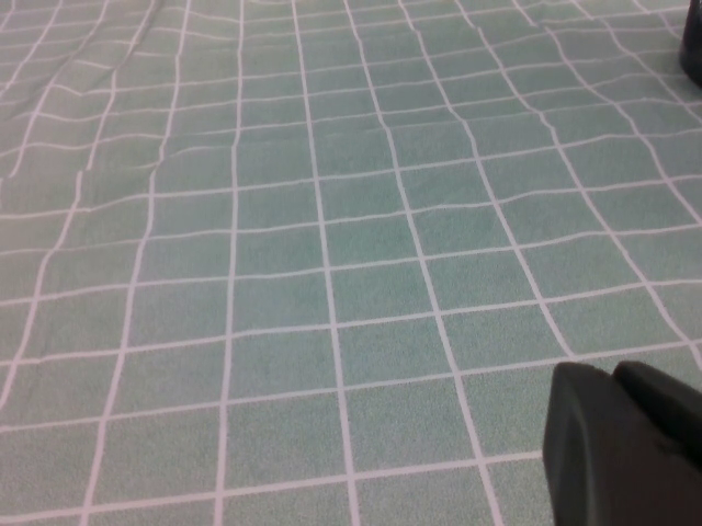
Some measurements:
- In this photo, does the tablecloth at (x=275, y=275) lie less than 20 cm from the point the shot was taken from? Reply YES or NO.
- NO
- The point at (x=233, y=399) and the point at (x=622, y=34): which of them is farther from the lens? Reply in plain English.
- Of the point at (x=233, y=399) and the point at (x=622, y=34), the one sitting further away is the point at (x=622, y=34).
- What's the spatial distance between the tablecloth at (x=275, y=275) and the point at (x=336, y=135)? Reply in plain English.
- The point at (x=336, y=135) lies at a distance from the tablecloth at (x=275, y=275) of about 13 cm.
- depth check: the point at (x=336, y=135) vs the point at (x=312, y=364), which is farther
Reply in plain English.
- Of the point at (x=336, y=135) and the point at (x=312, y=364), the one sitting further away is the point at (x=336, y=135).
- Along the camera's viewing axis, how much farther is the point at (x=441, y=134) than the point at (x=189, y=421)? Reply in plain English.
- With the point at (x=189, y=421) set to zero depth, the point at (x=441, y=134) sits at 14 cm.
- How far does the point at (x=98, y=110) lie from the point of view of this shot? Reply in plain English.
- From the viewpoint of this photo, the point at (x=98, y=110) is 46 cm away.
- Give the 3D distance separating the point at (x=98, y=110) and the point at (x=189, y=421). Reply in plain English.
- Measured in 3D, the distance from the point at (x=98, y=110) to the point at (x=189, y=421) is 28 cm.
